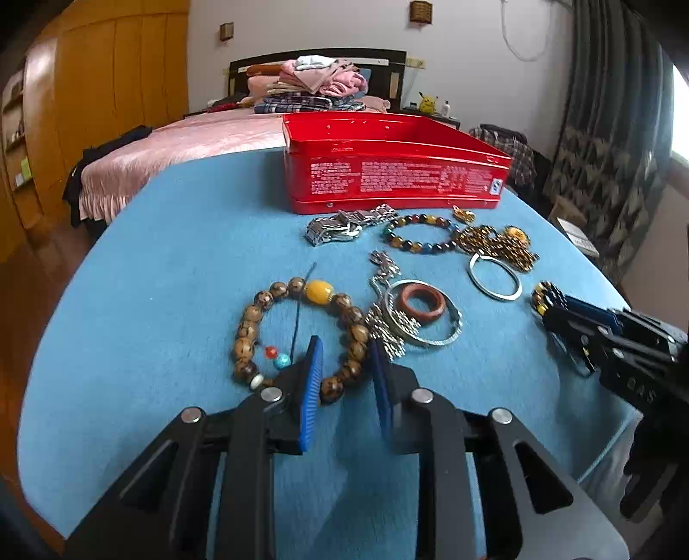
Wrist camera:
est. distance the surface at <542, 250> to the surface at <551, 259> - 15 millimetres
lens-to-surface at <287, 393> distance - 76 millimetres
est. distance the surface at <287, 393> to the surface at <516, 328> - 144 millimetres
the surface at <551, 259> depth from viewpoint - 206 millimetres
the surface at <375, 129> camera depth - 388 millimetres
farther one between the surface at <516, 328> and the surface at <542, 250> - the surface at <542, 250>
